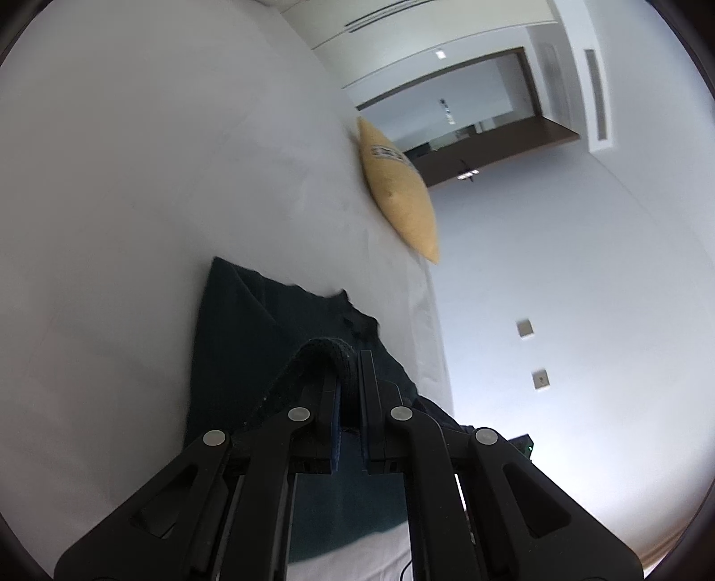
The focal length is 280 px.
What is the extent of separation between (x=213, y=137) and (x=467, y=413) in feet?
6.524

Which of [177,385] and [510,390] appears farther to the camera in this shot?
[510,390]

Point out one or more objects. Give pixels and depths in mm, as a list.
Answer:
- yellow cushion [398,196]: 781 mm
- white bed [134,178]: 193 mm
- dark green knit garment [241,330]: 250 mm

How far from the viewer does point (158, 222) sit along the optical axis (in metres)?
0.215

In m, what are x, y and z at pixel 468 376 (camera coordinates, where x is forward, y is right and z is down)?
(1.793, 0.851, 0.617)

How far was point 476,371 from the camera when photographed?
1772 millimetres

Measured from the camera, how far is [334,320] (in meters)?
0.415

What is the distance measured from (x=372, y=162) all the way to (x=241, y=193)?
23.90 inches

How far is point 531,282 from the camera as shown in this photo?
1832mm

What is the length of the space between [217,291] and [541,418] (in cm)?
194.4

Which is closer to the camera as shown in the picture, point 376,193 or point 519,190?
point 376,193

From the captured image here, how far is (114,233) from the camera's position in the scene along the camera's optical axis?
6.71 inches

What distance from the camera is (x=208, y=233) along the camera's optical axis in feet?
0.887

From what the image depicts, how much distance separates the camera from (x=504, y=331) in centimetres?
179.2

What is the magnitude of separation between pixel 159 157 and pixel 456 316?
216.2cm

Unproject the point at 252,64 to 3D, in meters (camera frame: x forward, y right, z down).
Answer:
(0.461, -0.225, -0.526)

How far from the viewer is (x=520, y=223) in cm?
210.2
